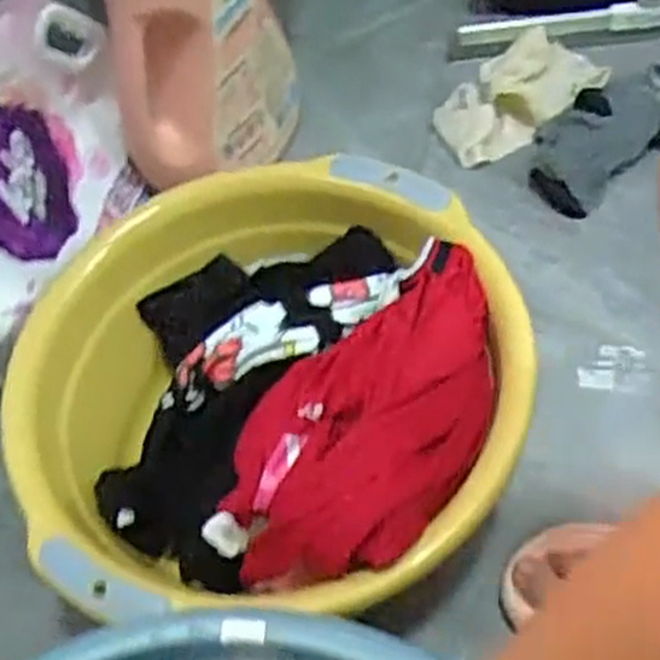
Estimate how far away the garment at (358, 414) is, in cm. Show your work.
Opposite edges: (490, 324), (240, 576)
Physical size ≈ 22.7 cm
Apparent size = sqrt((490 - 240)^2 + (576 - 324)^2) = 355 px
Focal length ≈ 910 px
Distance = focal length * physical size / apparent size = 910 * 22.7 / 355 = 58.2 cm
